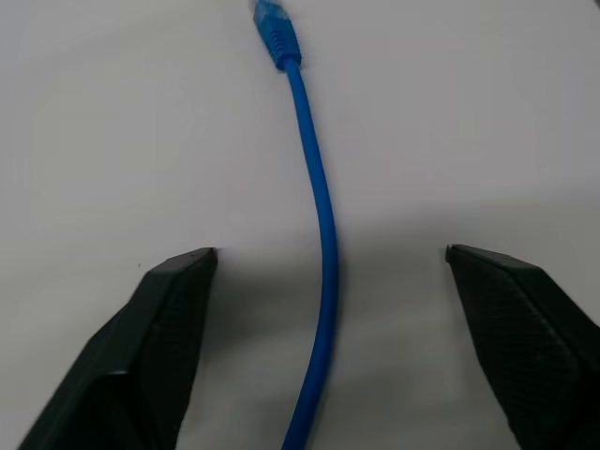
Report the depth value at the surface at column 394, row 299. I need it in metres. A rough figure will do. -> roughly 0.10 m
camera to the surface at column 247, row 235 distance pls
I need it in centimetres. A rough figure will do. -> roughly 10 cm
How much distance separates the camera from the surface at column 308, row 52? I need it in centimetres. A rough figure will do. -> roughly 13 cm
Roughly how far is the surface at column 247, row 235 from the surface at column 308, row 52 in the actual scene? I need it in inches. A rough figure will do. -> roughly 3 in
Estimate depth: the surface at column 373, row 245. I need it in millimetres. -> roughly 103 mm
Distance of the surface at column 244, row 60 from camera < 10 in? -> yes
